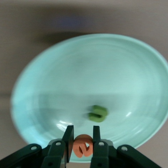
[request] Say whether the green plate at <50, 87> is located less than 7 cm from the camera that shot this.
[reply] No.
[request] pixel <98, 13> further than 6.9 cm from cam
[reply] Yes.
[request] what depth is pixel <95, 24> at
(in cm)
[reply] 14.1 cm.
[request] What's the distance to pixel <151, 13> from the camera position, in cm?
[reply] 13.9 cm.
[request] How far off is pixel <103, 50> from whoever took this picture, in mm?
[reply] 147 mm.
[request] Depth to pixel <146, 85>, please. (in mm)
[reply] 175 mm.
